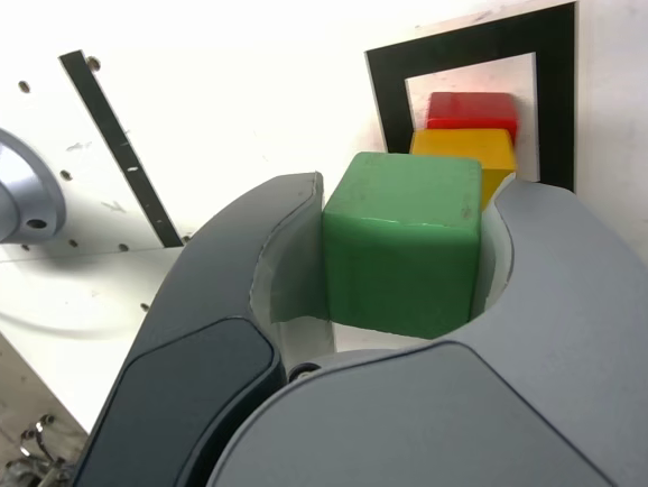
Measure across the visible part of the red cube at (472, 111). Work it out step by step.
Actual size: about 4.3 cm
Endpoints: (428, 104), (520, 119)
Size in the image = sqrt((520 - 428)^2 + (119 - 104)^2) = 93 px
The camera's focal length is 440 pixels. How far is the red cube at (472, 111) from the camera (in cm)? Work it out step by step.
Depth = focal length * actual size / size in the image = 440 * 4.3 / 93 = 20.3 cm
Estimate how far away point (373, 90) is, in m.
0.235
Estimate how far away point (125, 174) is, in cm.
31.3
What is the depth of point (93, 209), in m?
0.340
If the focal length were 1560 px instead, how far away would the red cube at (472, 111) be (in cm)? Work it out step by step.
Depth = focal length * actual size / size in the image = 1560 * 4.3 / 93 = 72.1 cm
